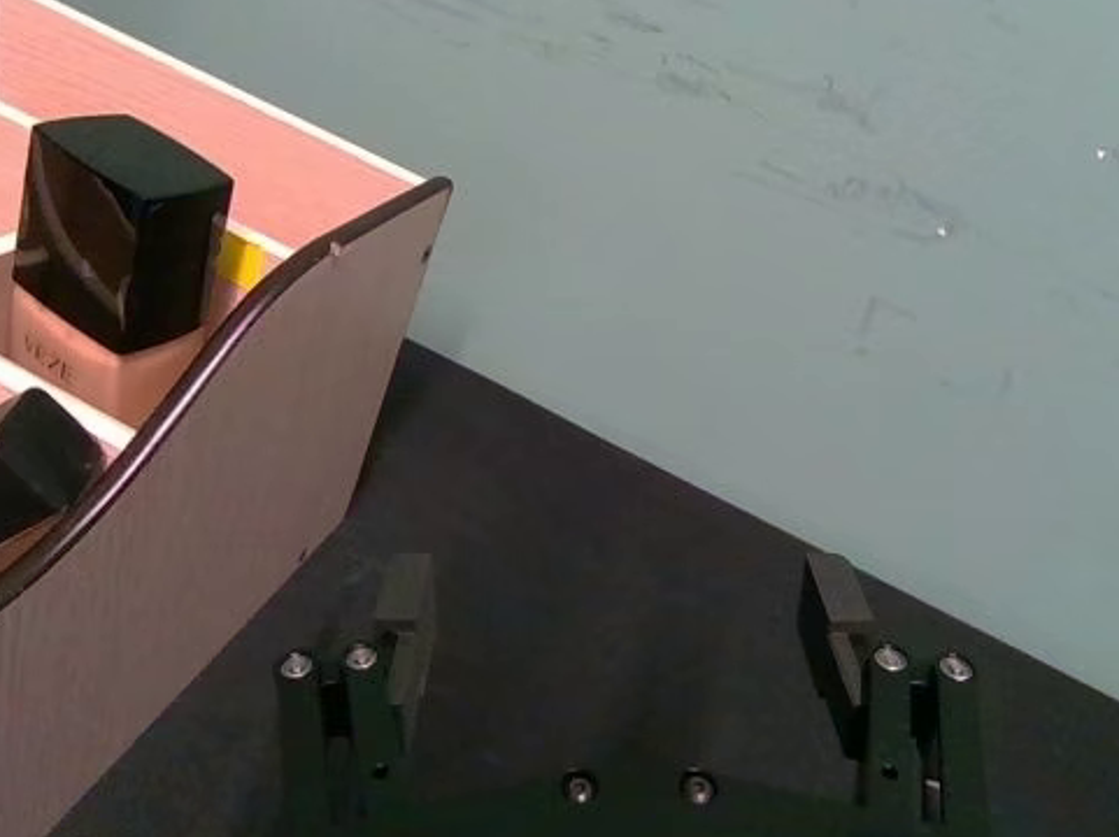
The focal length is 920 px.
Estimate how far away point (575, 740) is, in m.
0.288
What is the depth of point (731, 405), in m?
0.417
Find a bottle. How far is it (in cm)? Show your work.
Location: (124, 210)
Edges: (16, 248), (210, 285)
Size in pixels = √((210 − 16)² + (285 − 248)²) = 197 px
Actual size ≈ 4.2 cm
Depth = focal length × actual size / size in pixels = 920 × 4.2 / 197 = 19.6 cm
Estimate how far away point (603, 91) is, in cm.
38.9
